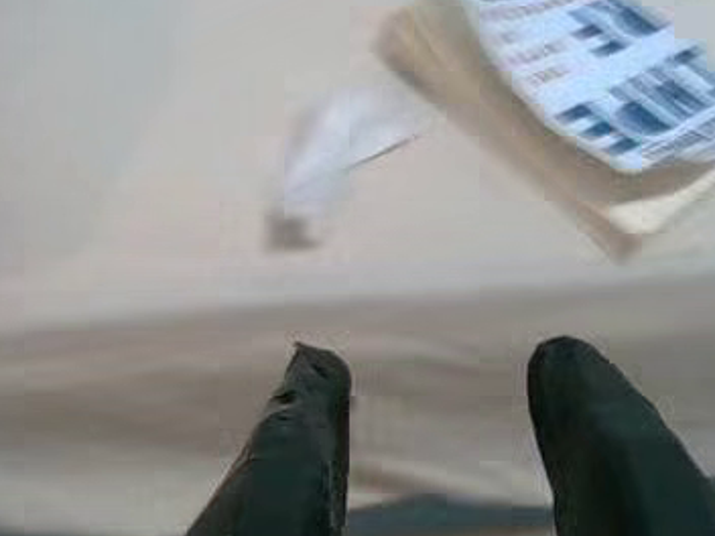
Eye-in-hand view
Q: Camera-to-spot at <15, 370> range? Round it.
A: 18 inches from the camera.
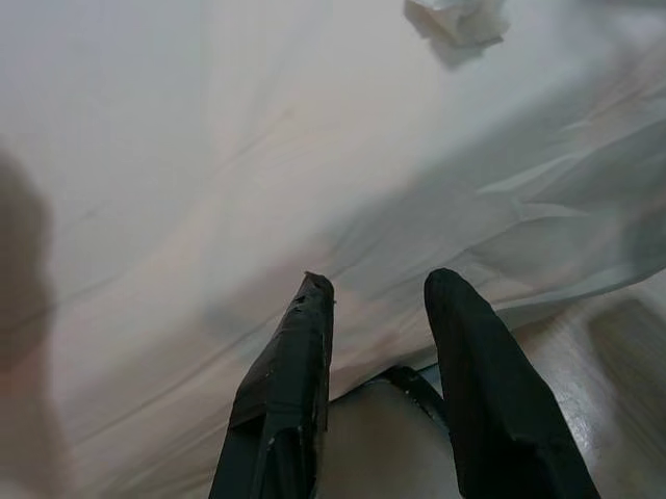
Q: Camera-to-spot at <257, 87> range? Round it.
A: 6 inches from the camera.
